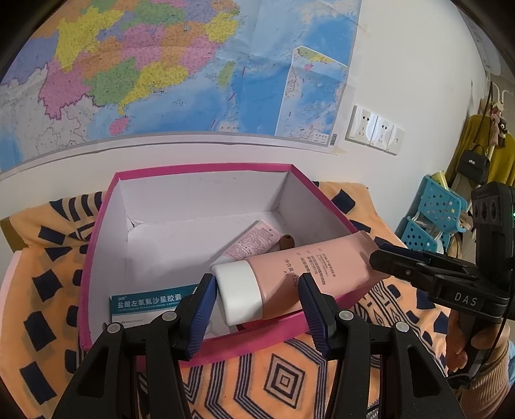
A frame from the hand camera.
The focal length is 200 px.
Prompt: Which lies at the greater depth: the pink box or the white cap at (238, 288)?
Response: pink box

Prompt: Does the white cap at (238, 288) measure less than 5.8cm from side to side?
Response: yes

Prompt: depth of the teal-and-white medicine carton
[cm] Number only.
Response: 15.7

